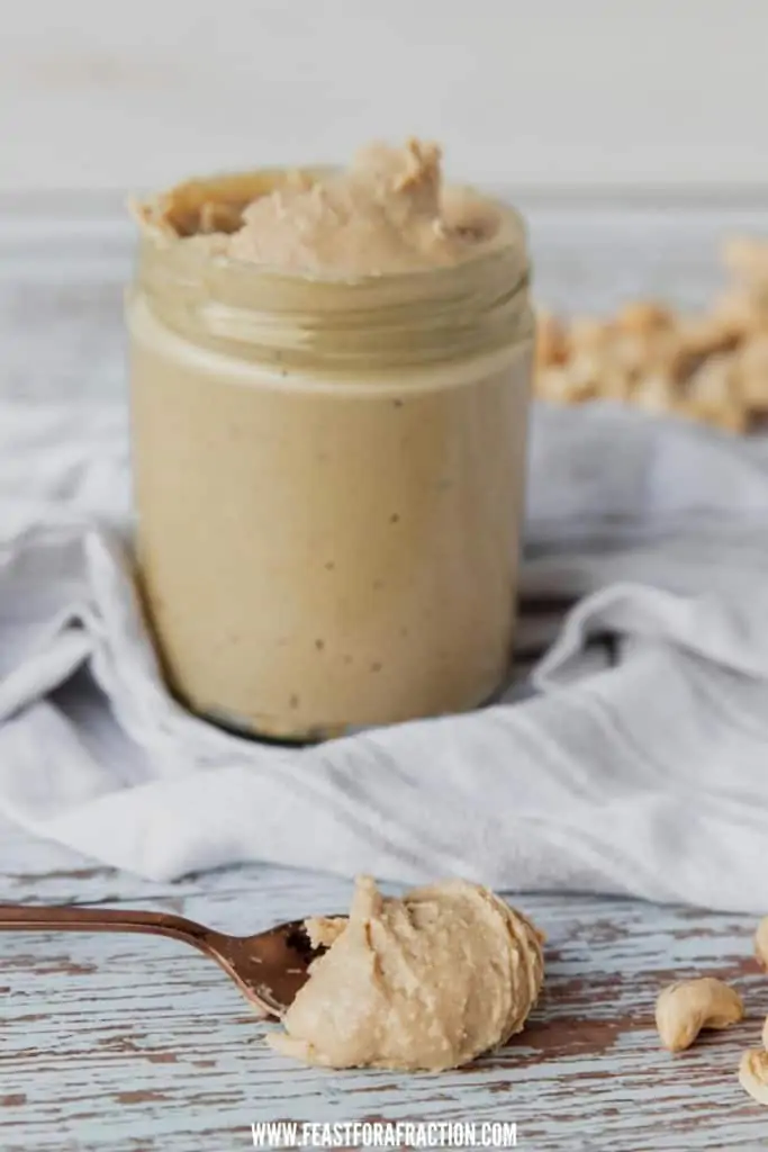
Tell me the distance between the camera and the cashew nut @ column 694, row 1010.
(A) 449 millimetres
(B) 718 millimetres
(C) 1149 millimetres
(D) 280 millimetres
(A)
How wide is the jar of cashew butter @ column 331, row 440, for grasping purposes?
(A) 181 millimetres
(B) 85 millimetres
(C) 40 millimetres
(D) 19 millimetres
(B)
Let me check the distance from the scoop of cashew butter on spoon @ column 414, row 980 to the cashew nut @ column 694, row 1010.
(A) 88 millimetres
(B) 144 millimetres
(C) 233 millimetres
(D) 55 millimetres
(D)
